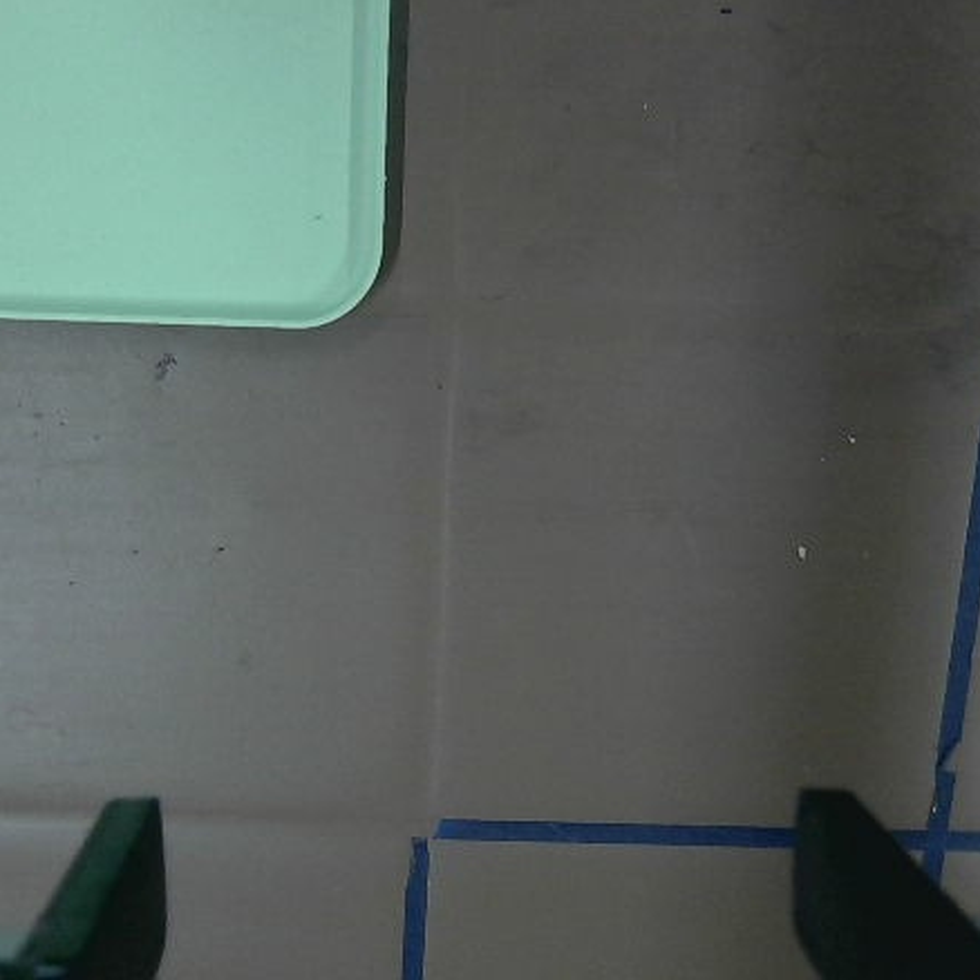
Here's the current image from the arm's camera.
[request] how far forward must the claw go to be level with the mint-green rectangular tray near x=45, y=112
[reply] 0.276 m
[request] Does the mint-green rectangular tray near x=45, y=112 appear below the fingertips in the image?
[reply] no
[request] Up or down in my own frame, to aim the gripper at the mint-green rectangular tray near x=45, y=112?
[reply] up
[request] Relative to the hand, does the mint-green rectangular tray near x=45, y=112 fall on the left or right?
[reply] left
